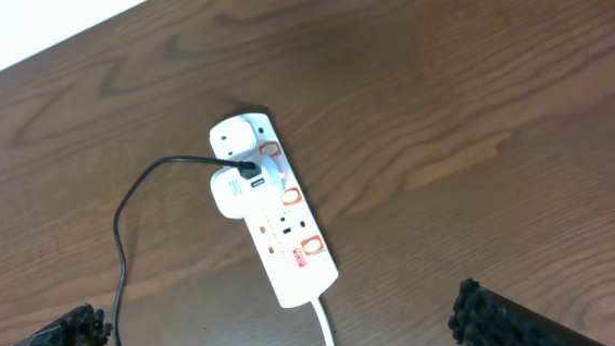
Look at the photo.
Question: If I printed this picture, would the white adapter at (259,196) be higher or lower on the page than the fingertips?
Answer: Higher.

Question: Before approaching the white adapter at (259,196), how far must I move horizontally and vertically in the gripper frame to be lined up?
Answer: 0.006 metres left, then 0.070 metres down.

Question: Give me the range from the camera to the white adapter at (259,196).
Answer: 0.334 metres.

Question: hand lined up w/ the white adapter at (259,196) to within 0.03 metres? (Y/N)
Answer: N.

